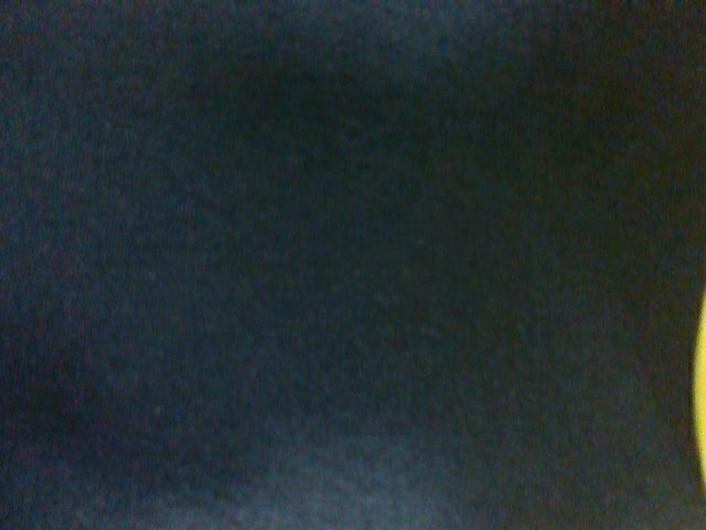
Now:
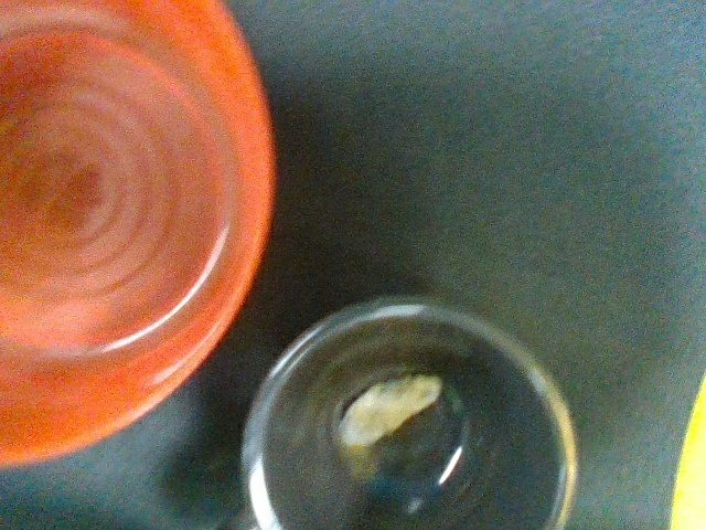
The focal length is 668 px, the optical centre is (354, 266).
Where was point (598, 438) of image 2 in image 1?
out of view
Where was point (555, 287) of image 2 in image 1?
out of view
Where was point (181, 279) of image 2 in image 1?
out of view
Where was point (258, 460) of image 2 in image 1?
out of view
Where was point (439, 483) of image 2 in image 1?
out of view
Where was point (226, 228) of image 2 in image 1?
out of view
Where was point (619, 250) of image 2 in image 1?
out of view
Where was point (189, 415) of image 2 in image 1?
out of view
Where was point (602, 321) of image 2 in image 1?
out of view
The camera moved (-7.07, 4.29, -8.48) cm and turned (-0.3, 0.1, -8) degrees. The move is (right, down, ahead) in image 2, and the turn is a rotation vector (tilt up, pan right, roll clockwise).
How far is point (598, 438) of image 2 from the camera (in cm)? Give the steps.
Same point in image 1: out of view, so can't triangulate
Depth ≈ 17.6 cm
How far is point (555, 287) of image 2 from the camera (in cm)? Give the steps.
Same point in image 1: out of view, so can't triangulate
Depth ≈ 17.5 cm
